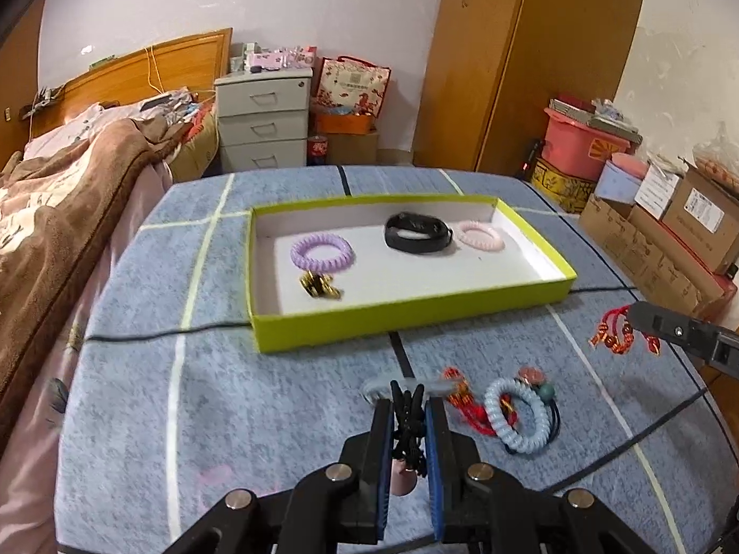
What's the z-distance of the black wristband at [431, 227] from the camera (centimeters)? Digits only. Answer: 32.4
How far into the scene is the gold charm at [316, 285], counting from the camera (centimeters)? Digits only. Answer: 24.0
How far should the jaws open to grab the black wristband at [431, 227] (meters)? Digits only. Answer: 0.069
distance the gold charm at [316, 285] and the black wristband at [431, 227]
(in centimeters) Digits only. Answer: 14.4
